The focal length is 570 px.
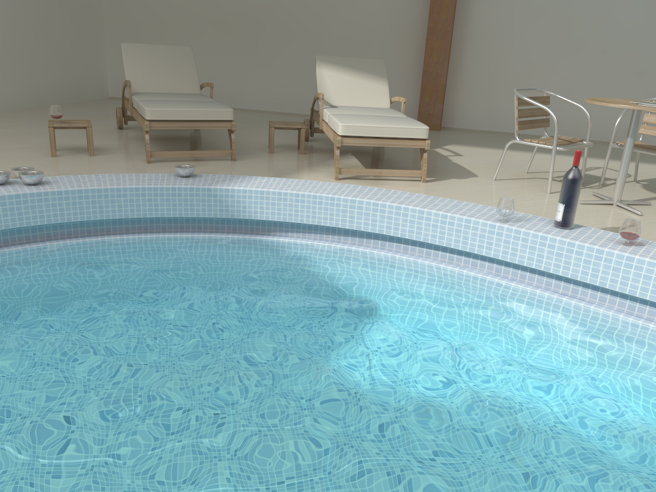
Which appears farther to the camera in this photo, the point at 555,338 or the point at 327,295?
the point at 327,295

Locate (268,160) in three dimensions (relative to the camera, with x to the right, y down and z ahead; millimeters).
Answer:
(-516, -737, 4898)

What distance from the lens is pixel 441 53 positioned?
22.9 feet

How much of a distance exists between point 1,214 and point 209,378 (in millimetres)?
1861

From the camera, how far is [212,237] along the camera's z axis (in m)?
3.71

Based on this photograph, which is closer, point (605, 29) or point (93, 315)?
point (93, 315)

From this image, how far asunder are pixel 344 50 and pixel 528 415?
636 centimetres

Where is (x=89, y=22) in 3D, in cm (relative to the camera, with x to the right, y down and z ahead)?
(-333, -313, 793)

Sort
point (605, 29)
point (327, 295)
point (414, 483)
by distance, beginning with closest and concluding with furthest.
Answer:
point (414, 483)
point (327, 295)
point (605, 29)

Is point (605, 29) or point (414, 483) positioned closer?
point (414, 483)

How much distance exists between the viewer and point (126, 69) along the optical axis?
5533mm

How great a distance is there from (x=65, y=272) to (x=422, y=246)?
2087 millimetres

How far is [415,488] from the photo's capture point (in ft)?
5.60

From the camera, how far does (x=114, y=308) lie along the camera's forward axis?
106 inches

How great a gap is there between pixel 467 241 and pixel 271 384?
64.9 inches

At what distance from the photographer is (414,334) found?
262 cm

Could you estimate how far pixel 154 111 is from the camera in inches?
173

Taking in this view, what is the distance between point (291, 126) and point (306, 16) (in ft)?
10.1

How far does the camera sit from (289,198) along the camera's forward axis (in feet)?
11.9

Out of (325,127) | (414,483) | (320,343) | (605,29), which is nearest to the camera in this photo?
(414,483)

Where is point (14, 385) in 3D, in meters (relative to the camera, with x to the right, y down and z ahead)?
(-1.14, 0.51, 2.07)

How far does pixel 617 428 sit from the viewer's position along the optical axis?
2045mm

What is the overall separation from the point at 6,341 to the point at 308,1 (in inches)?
250
